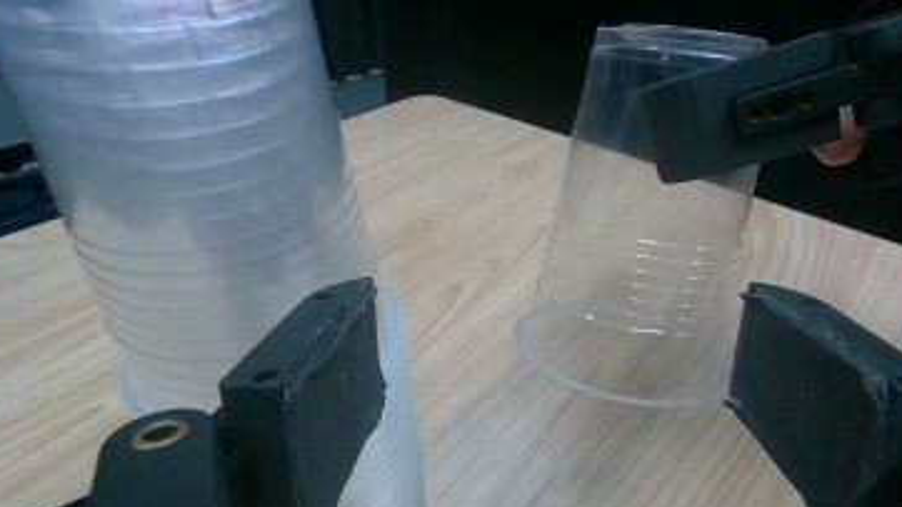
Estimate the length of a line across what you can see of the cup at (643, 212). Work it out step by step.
Physical size ≈ 4.9 cm
Endpoints: (562, 201), (742, 227)
Size in pixels = sqrt((742 - 562)^2 + (227 - 201)^2) = 182 px
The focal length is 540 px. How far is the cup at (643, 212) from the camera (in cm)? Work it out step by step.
Distance = focal length * physical size / size in pixels = 540 * 4.9 / 182 = 14.5 cm
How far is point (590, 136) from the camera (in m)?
0.145
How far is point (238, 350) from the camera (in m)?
0.115
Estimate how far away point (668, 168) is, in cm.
13.2
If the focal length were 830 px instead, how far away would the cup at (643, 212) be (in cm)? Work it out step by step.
Distance = focal length * physical size / size in pixels = 830 * 4.9 / 182 = 22.3 cm
